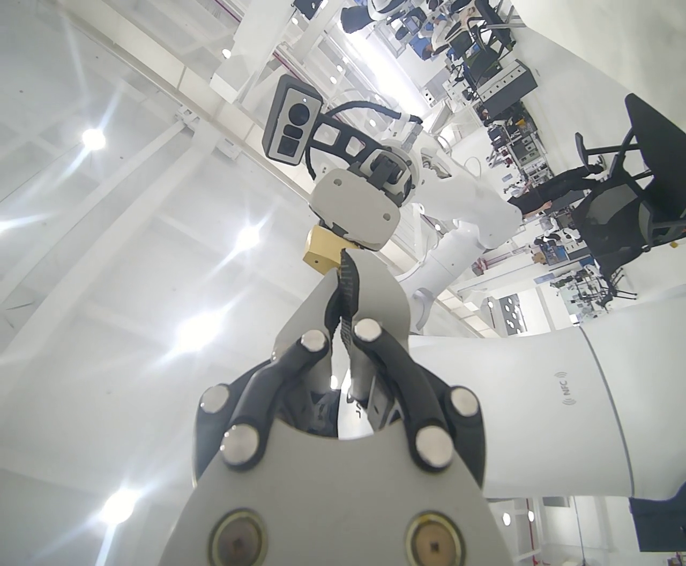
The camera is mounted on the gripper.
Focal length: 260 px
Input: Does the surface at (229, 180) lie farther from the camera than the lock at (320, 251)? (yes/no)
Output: Yes
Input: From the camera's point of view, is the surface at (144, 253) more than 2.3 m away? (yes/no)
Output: Yes
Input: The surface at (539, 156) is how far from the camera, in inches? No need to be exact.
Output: About 149 in
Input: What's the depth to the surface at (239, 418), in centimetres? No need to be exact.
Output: About 6 cm
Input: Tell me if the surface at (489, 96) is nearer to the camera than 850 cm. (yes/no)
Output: Yes
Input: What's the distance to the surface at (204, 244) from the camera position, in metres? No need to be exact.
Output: About 3.97 m
